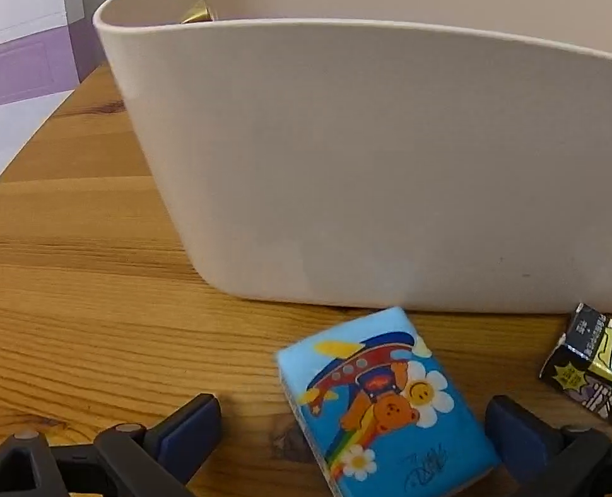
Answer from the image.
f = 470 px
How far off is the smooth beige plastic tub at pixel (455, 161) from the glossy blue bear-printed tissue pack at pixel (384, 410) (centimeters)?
approx. 7 centimeters
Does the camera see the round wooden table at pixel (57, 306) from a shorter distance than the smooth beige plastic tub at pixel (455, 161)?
no
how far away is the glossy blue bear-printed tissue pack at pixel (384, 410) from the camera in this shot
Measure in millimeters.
approx. 130 millimeters
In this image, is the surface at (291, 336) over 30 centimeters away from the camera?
no
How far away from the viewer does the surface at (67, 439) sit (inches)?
approx. 6 inches
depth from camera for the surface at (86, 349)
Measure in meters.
approx. 0.18 meters
